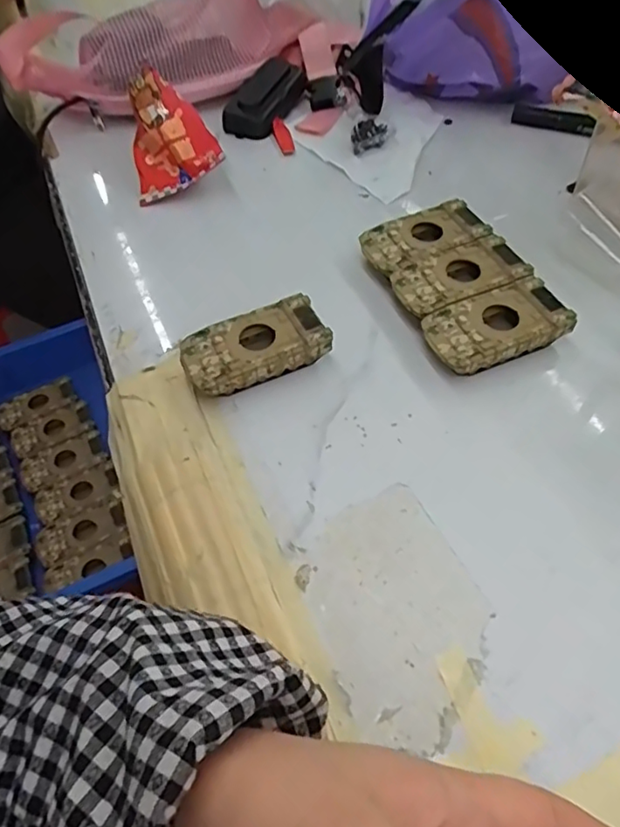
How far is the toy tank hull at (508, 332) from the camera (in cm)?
39.9
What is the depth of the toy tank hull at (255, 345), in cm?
39.6
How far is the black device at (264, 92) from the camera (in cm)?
59.7
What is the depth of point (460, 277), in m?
0.416
